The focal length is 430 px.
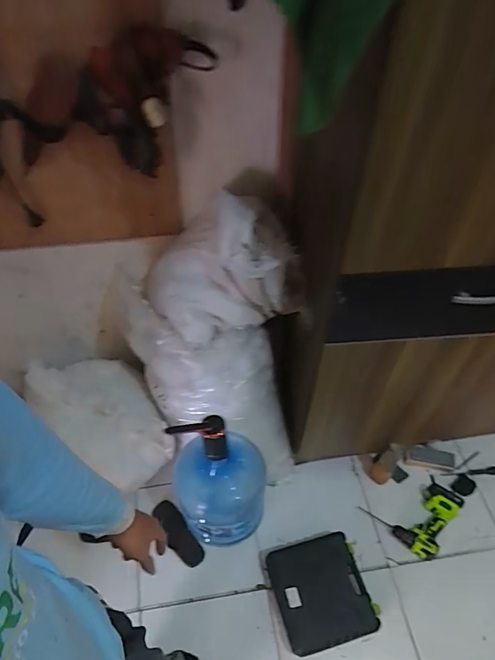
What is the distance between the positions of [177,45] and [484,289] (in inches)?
28.07

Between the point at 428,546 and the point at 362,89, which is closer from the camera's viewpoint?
the point at 362,89

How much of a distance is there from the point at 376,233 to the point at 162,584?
1122 mm

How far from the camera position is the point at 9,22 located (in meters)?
0.779

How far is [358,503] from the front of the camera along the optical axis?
136.1 cm

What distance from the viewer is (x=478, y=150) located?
2.415 ft

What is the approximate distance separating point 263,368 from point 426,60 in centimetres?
78.0

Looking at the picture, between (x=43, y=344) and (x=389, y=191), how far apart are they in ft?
3.397

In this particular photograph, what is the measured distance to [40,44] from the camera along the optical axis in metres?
0.790

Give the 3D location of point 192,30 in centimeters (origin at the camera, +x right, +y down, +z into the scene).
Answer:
(-9.8, -50.6, 84.3)

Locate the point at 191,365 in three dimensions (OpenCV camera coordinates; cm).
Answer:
(-14.5, 10.0, 108.2)

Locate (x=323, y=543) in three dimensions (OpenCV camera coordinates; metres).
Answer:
(0.237, 0.672, 1.244)

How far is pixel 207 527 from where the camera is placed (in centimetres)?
111.7

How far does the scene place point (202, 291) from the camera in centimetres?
108.1

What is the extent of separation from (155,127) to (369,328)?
1.893 feet

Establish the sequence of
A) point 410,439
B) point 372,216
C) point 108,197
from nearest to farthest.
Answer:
point 372,216, point 108,197, point 410,439

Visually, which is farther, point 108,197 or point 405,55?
point 108,197

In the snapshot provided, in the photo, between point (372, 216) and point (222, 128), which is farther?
point (222, 128)

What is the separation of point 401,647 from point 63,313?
1387mm

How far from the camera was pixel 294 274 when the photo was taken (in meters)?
1.072

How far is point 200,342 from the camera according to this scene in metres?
1.068

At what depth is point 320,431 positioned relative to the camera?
1359 millimetres

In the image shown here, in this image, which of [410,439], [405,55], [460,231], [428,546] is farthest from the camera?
[410,439]
